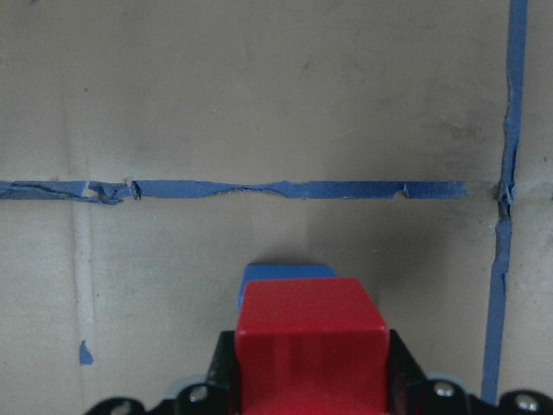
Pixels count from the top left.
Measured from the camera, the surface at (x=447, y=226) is 9 in away.
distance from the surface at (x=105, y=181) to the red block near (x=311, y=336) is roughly 6 in
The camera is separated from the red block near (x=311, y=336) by 5 in.
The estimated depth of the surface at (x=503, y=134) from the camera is 9 in.
